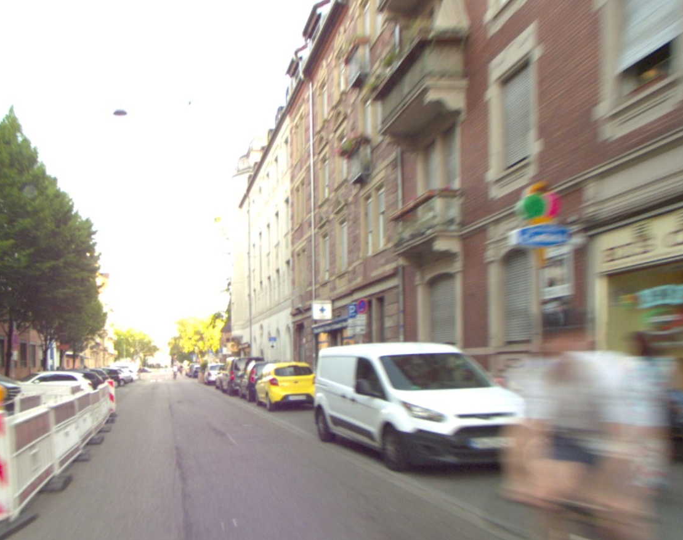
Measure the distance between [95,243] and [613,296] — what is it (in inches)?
900

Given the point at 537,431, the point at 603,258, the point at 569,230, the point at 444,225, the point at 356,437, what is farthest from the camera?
the point at 444,225

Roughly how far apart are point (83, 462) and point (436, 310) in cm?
1064

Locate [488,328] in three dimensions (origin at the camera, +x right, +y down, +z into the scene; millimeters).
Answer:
(3020, 1393, 13638)

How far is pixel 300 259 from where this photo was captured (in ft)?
101

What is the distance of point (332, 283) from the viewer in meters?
25.1

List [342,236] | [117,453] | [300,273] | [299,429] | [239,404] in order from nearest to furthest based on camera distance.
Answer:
[117,453] → [299,429] → [239,404] → [342,236] → [300,273]

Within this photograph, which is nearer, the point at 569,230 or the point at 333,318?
the point at 569,230

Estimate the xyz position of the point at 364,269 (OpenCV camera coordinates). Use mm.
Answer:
(576, 48, 20953)

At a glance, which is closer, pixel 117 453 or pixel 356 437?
pixel 356 437

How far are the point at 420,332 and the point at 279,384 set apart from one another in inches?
169

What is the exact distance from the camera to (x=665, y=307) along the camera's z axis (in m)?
10.6

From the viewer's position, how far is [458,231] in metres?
15.1

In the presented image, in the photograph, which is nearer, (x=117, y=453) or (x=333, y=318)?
(x=117, y=453)

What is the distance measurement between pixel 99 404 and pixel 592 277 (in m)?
10.2

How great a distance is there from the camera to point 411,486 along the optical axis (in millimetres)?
7330

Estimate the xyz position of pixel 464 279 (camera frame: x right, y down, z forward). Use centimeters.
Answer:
(268, 33, 1476)

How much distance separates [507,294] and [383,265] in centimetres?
628

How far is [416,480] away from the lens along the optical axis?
7686 millimetres

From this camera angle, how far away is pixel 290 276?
34.0 metres

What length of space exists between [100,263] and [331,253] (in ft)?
51.6

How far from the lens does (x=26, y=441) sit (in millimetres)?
5319

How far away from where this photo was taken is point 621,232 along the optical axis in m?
10.3
